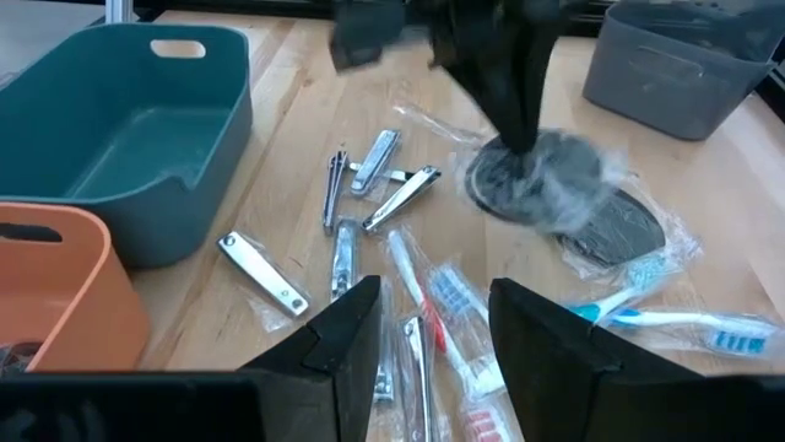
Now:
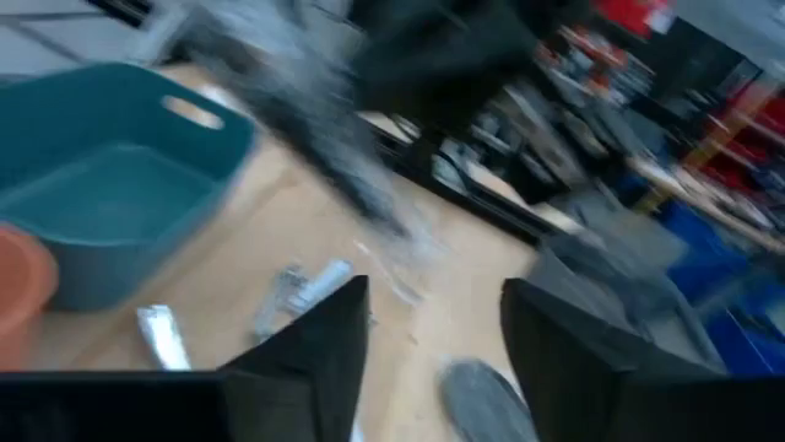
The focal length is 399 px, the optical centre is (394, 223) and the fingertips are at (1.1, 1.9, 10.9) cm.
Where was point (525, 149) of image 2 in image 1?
out of view
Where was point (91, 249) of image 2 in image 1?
[135, 201]
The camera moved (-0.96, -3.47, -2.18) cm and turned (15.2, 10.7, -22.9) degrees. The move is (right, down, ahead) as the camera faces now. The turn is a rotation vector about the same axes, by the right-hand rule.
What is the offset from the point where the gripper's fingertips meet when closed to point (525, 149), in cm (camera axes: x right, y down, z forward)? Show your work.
Same point in image 1: out of view, so can't triangulate
Depth ≈ 19.1 cm
Right of the camera = (x - centre x) × depth / focal length = (525 - 394) × 19.1 / 399 = 6.3 cm
Down from the camera = (y - centre y) × depth / focal length = (149 - 223) × 19.1 / 399 = -3.5 cm
From the fingertips = (right, down, depth) - fingertips = (6.3, -3.5, 19.1) - (1.1, 1.9, 10.9) = (5.2, -5.4, 8.2) cm
Between the fingers? no
